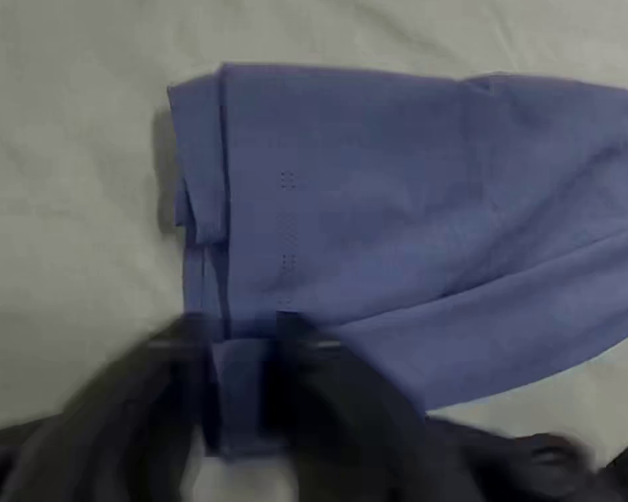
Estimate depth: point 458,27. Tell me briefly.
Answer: Looks like 19.6 centimetres.
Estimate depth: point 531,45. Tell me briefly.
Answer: Looks like 21.4 centimetres.
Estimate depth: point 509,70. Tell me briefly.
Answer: Looks like 20.3 centimetres.
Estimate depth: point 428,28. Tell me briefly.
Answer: Looks like 18.8 centimetres.
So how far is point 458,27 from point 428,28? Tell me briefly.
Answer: ~2.7 centimetres
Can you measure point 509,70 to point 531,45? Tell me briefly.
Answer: Approximately 4.2 centimetres.
